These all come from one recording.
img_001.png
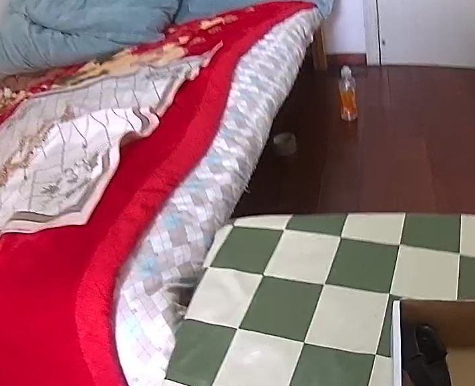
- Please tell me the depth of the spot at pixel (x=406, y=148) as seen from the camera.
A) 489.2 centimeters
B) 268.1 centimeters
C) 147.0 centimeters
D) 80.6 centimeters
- C
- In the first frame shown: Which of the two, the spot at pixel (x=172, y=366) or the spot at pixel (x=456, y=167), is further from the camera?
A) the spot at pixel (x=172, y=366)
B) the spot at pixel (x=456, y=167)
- B
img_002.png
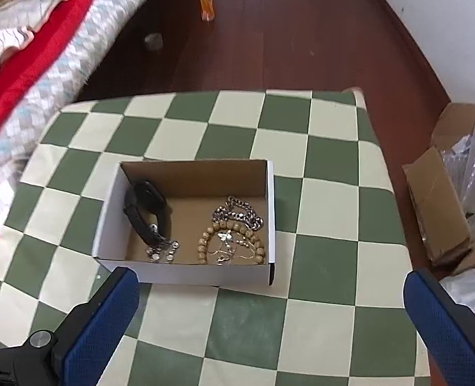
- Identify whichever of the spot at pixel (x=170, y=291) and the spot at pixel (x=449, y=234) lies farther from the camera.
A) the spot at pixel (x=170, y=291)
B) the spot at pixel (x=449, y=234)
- B
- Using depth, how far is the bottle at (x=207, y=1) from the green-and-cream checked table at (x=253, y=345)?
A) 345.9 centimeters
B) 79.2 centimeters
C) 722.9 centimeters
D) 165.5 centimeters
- D
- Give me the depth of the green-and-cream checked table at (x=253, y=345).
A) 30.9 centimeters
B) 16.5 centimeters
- A
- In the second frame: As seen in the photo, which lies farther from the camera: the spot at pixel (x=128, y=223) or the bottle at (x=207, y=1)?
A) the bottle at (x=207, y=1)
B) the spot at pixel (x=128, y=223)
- A
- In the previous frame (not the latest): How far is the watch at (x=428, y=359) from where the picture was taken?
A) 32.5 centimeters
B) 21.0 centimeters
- A
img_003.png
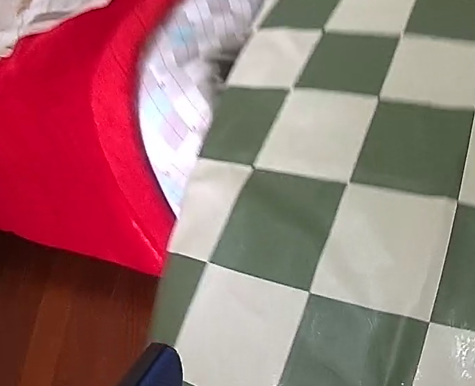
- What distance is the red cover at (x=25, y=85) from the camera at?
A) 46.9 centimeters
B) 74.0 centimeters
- A
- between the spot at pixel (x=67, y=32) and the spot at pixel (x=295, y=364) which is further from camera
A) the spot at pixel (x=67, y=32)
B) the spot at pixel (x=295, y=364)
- A
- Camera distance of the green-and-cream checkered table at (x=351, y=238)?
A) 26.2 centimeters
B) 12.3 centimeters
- A
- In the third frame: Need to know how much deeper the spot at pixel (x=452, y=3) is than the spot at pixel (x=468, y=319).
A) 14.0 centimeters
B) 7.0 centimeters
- A
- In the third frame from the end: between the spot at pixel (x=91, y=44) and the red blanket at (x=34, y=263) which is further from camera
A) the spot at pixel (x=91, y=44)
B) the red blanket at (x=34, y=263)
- A
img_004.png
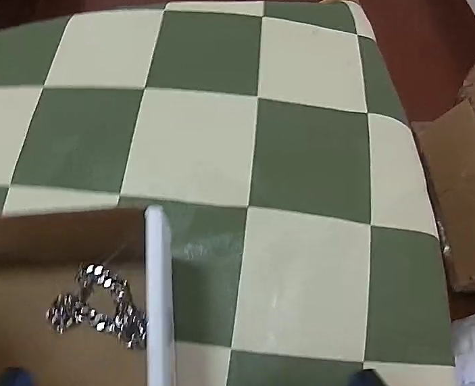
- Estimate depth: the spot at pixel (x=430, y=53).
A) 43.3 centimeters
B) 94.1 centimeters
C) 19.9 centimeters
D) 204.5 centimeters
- B
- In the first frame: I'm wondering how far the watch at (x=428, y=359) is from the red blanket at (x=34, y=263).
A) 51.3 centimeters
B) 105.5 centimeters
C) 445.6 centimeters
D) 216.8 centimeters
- A
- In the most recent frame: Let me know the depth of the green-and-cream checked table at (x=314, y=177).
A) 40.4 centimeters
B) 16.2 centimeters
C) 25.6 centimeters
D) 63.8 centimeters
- C
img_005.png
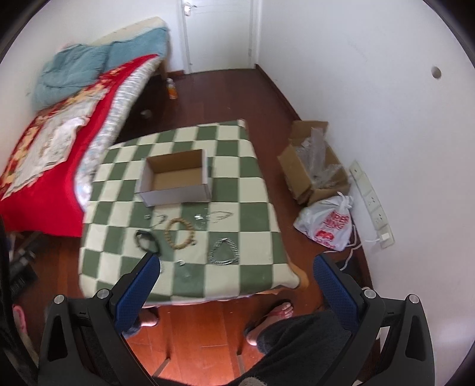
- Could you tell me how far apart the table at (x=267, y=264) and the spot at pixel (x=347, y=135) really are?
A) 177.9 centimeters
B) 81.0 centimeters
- B
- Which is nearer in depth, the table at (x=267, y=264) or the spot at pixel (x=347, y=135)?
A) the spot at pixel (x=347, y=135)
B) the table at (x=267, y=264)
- B
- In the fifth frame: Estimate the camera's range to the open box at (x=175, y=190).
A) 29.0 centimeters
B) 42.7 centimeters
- B
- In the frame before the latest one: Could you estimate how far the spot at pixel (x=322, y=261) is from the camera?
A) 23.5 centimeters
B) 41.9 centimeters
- A
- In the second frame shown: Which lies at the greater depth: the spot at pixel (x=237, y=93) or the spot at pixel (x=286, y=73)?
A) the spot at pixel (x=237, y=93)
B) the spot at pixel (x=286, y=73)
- B
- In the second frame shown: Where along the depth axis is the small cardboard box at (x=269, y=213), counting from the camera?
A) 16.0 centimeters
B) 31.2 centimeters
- B
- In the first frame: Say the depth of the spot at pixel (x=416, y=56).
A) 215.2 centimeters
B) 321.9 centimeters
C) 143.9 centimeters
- A
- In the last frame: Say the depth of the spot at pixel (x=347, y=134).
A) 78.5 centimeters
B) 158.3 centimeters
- A
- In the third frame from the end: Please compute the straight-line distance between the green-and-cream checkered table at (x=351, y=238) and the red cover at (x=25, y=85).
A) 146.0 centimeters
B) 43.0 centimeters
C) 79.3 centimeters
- B
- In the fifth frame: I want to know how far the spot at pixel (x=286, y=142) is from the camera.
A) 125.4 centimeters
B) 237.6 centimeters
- A
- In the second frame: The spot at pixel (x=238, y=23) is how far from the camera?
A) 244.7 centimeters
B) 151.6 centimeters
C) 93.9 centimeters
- B
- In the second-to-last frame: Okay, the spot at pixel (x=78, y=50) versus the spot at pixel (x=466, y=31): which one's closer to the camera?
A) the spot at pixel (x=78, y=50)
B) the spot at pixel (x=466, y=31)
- A
